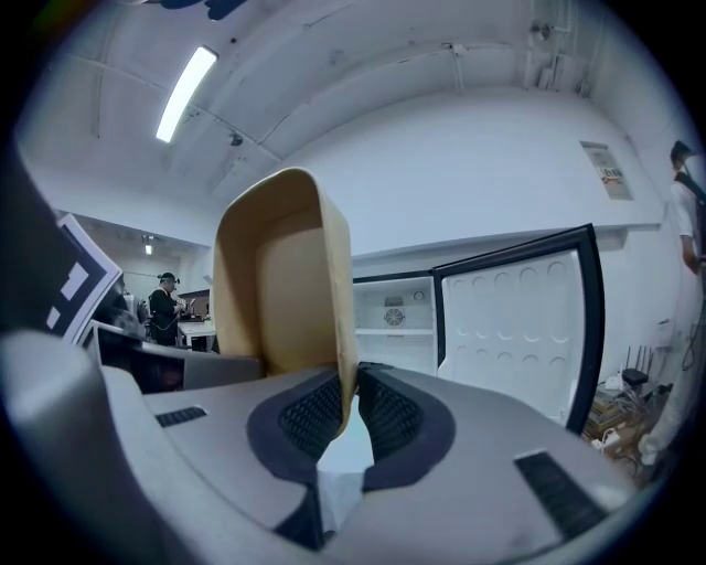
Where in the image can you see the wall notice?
(606, 168)

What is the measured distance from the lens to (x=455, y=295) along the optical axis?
41.5 centimetres

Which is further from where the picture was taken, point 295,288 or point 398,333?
point 398,333

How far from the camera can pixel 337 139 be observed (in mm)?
1474

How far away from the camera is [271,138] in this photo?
1.525m

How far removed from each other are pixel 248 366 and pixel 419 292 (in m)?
0.725

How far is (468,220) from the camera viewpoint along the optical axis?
88.1cm

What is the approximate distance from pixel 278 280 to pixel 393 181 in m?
1.298

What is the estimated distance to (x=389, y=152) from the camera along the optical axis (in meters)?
1.178

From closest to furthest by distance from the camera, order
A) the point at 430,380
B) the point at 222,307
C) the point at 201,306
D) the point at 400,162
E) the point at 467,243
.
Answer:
the point at 430,380, the point at 222,307, the point at 467,243, the point at 400,162, the point at 201,306

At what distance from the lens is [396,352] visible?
0.747 m

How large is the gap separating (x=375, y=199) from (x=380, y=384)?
4.278 feet

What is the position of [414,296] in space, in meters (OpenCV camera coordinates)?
(0.279, 0.074, 0.739)

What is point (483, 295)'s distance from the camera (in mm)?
344

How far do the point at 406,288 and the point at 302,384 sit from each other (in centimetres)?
74.1

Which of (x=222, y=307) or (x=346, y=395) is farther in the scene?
(x=222, y=307)

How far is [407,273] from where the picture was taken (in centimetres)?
56.3

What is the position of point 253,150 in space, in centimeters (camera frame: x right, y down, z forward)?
(-129.7, -167.8, 163.4)
